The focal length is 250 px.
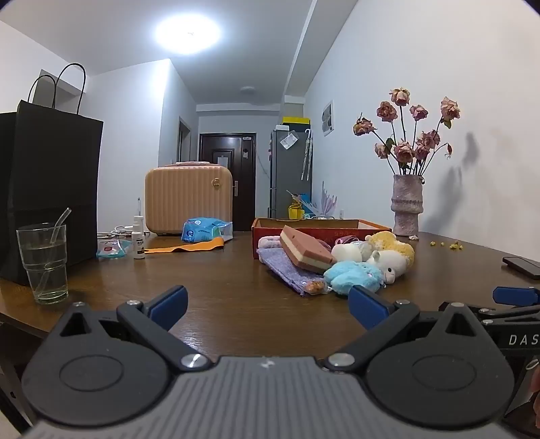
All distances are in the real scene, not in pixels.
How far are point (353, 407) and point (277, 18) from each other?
9.552 feet

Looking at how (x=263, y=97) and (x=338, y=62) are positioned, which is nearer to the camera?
(x=338, y=62)

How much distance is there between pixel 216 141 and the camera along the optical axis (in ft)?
16.09

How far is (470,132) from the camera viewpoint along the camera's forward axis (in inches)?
26.69

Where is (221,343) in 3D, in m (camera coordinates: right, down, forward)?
(-0.047, 0.116, 0.226)

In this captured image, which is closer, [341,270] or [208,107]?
[341,270]

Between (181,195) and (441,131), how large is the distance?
109.2cm

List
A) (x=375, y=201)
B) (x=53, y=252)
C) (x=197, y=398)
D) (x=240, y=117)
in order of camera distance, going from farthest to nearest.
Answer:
(x=240, y=117)
(x=375, y=201)
(x=53, y=252)
(x=197, y=398)

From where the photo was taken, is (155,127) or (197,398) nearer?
(197,398)

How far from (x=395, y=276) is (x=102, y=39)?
3.42 meters

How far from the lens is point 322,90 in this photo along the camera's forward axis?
2.70m

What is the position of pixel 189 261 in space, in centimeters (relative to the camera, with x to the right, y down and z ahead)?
(-16.9, 7.6, 51.2)

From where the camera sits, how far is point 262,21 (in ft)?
6.67

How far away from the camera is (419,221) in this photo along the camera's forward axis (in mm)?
1082

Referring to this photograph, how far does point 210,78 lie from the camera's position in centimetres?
343.9

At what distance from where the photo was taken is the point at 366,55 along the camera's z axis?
1452 mm

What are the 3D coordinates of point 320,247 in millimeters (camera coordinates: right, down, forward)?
(88, 38, 428)

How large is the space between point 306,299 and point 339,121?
2282mm

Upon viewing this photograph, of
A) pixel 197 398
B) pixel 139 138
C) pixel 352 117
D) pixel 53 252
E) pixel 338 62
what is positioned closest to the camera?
pixel 197 398

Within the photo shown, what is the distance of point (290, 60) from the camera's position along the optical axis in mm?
2883

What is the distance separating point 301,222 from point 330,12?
6.966 ft

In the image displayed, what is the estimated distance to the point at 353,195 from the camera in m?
1.98

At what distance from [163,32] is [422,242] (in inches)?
121.17
